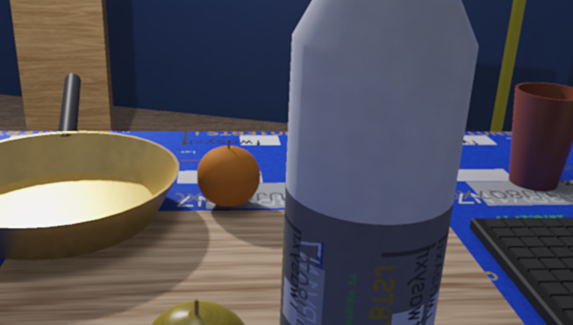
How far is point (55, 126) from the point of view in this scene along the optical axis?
103.36 inches

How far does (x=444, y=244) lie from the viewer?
30.6 centimetres

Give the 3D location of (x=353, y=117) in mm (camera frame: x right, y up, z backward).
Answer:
(29, 20, -263)

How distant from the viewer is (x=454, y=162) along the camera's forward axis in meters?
0.285

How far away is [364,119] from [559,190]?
21.41 inches

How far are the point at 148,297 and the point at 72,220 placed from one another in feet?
0.509

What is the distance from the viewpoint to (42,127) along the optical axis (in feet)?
8.596

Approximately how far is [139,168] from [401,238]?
45.3cm

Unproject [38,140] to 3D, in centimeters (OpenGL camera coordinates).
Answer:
(-28.5, 2.5, -68.5)

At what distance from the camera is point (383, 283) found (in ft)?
0.952

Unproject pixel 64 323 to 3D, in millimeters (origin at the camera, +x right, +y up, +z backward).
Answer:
(-165, -119, -442)

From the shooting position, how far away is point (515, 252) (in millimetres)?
540

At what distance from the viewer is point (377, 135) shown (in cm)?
26.3

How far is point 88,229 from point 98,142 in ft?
0.699

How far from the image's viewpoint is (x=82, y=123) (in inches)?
103.66
